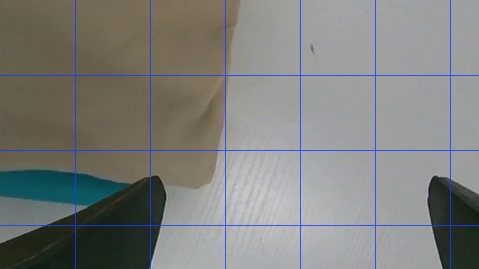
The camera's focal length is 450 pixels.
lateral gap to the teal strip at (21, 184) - 14 centimeters to the left.
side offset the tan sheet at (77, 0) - 10 centimeters to the left.
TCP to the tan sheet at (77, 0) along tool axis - 10 centimeters.
